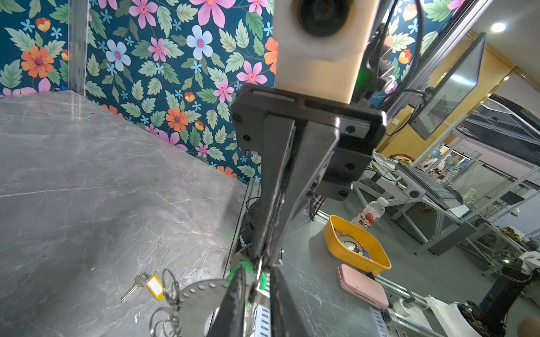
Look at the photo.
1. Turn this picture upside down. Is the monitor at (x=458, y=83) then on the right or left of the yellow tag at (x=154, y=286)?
left
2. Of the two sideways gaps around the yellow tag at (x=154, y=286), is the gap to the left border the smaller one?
yes
